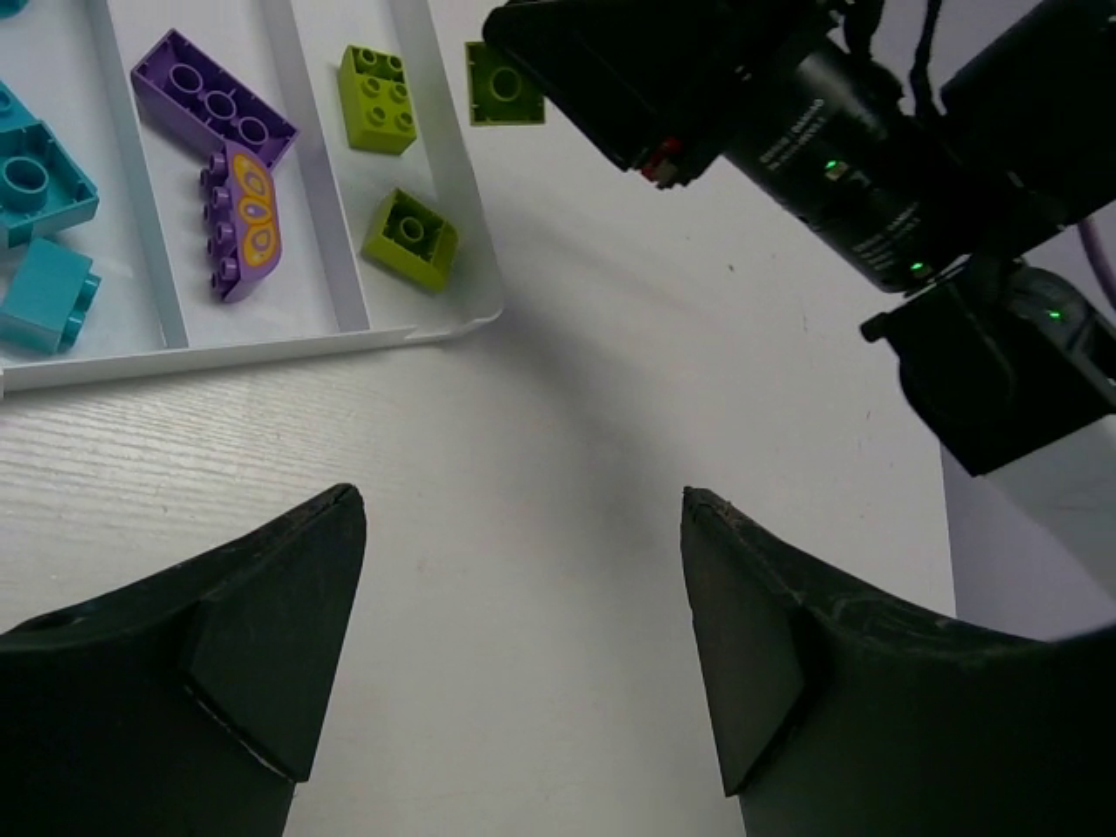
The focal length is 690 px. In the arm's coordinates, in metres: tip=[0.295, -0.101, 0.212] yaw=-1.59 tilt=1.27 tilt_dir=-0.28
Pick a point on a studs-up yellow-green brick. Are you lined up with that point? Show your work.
Studs-up yellow-green brick: pixel (370, 79)
Spot straight below the gripper: (238, 562)
Error right in the image: about 0.023 m
Error up in the image: about 0.248 m
Image right, in the arm's axes = (cos(yaw), sin(yaw)) = (cos(-1.59), sin(-1.59)) = (-0.019, -1.000)
Image up, in the arm's axes = (-sin(yaw), cos(yaw)) = (1.000, -0.019)
Move = error right * image right + error up * image up = 0.023 * (-0.019, -1.000) + 0.248 * (1.000, -0.019) = (0.248, -0.028) m
New position = tip + move = (0.295, -0.101) + (0.248, -0.028) = (0.543, -0.129) m
Length of the move = sqrt(0.248^2 + (-0.028)^2) = 0.250 m
Lined up (within 0.02 m)? 0.250 >= 0.02, so no
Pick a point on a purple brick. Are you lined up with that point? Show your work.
Purple brick: pixel (183, 88)
Spot straight below the gripper: (238, 562)
Error right in the image: about -0.057 m
Error up in the image: about 0.204 m
Image right, in the arm's axes = (cos(yaw), sin(yaw)) = (cos(-1.59), sin(-1.59)) = (-0.019, -1.000)
Image up, in the arm's axes = (-sin(yaw), cos(yaw)) = (1.000, -0.019)
Move = error right * image right + error up * image up = -0.057 * (-0.019, -1.000) + 0.204 * (1.000, -0.019) = (0.205, 0.053) m
New position = tip + move = (0.295, -0.101) + (0.205, 0.053) = (0.500, -0.048) m
Length of the move = sqrt(0.205^2 + 0.053^2) = 0.212 m
Lined up (within 0.02 m)? 0.212 >= 0.02, so no
